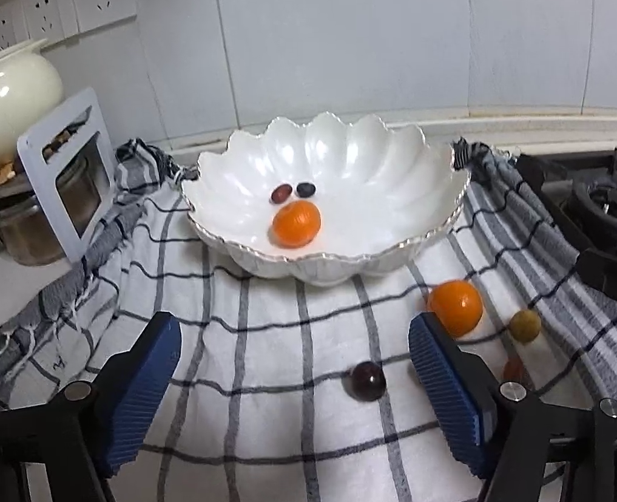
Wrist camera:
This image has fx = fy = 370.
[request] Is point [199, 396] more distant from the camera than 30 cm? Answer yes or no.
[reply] no
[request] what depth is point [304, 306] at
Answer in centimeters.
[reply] roughly 31.8 cm
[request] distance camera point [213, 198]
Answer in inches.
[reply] roughly 15.1 in
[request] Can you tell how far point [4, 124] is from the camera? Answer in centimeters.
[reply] roughly 28.6 cm
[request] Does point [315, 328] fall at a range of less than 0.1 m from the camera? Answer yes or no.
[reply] no
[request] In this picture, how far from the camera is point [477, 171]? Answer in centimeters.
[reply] roughly 43.6 cm
